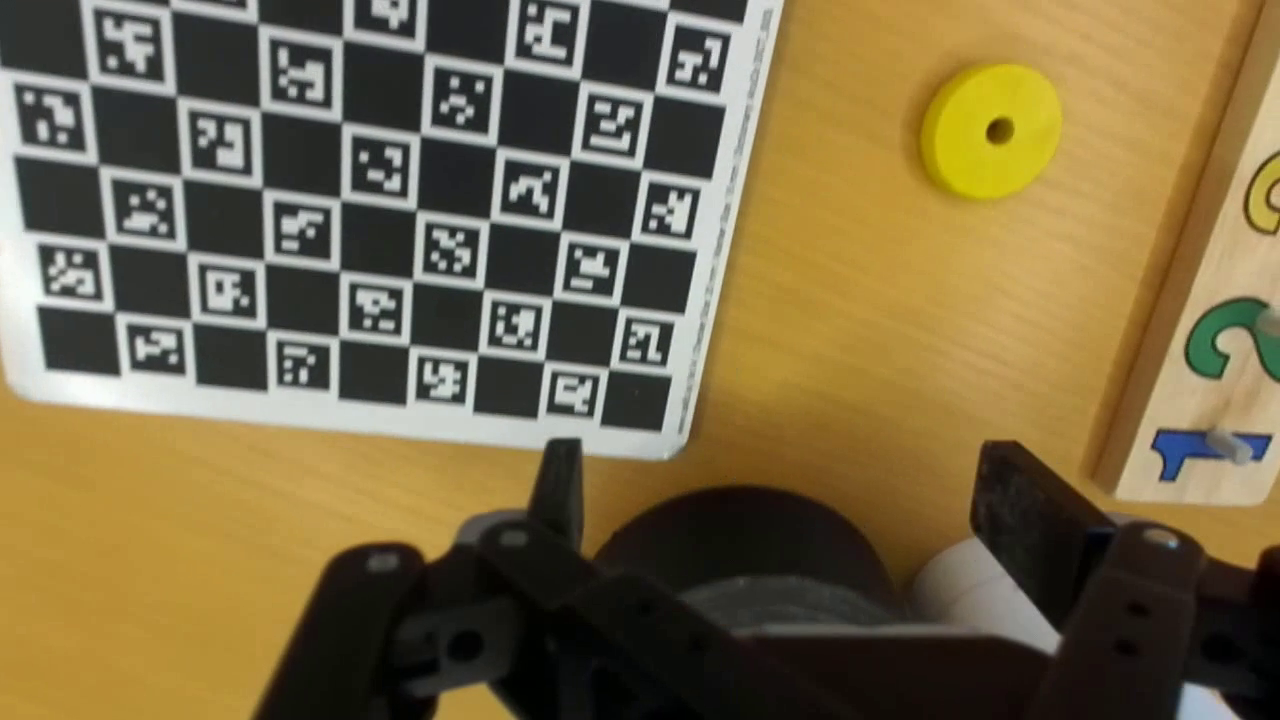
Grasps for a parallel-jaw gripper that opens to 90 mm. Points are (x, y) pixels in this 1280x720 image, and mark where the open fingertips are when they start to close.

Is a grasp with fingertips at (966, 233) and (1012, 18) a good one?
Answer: Yes

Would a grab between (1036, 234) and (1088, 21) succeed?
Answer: No

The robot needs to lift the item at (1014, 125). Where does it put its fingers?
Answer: [[952, 231], [1024, 21]]

